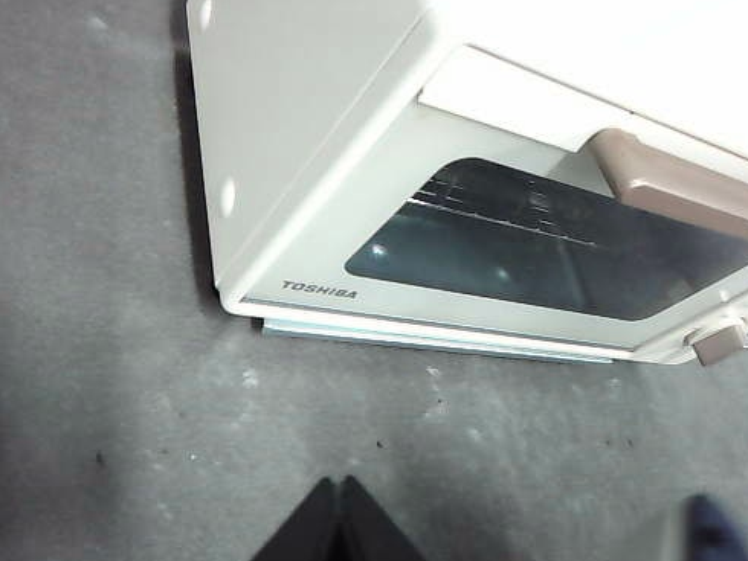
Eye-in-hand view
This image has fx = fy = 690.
finger alignment to the handle at column 649, row 179 (cm; use signs: + is left and up):
[-10.8, 3.4]
the handle at column 649, row 179 offset from the fingertips along pointing direction (cm):
14.4
